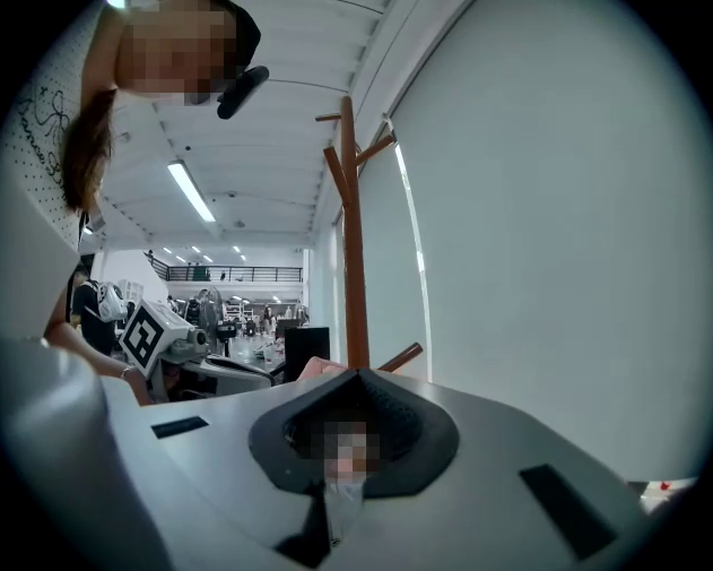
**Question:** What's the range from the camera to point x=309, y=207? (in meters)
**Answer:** 2.601 meters

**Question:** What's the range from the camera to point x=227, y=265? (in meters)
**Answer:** 3.848 meters

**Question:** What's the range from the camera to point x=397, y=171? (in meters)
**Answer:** 0.964 meters

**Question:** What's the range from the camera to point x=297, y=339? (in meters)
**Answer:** 1.426 meters

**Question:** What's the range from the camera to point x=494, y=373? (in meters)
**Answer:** 0.421 meters

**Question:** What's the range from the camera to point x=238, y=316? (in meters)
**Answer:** 3.811 meters

